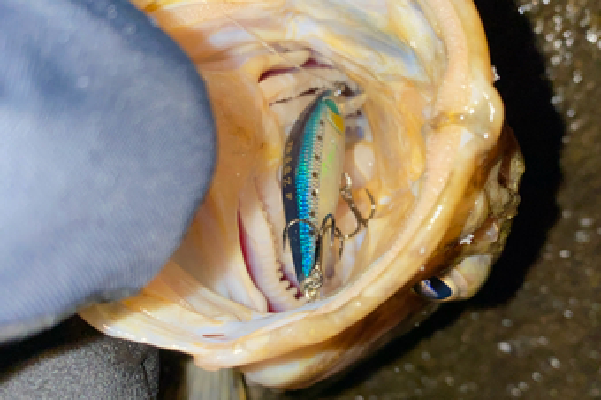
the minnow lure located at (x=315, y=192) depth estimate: 16.6 centimetres.
